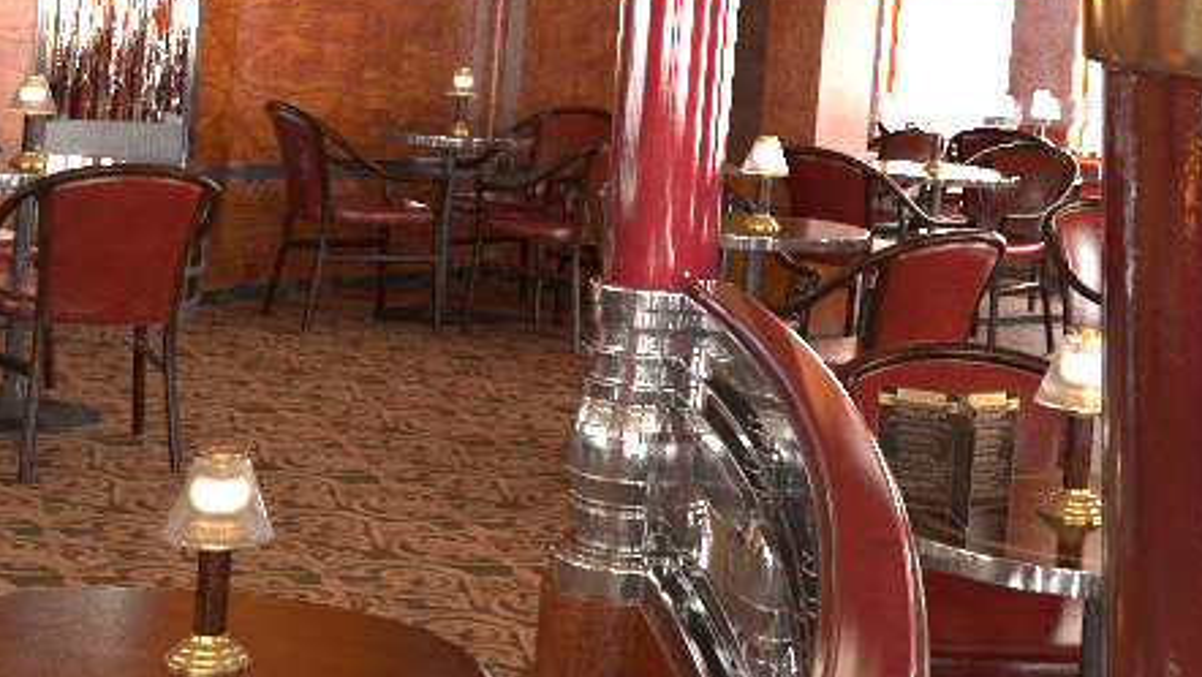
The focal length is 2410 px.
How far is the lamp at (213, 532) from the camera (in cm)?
283.0
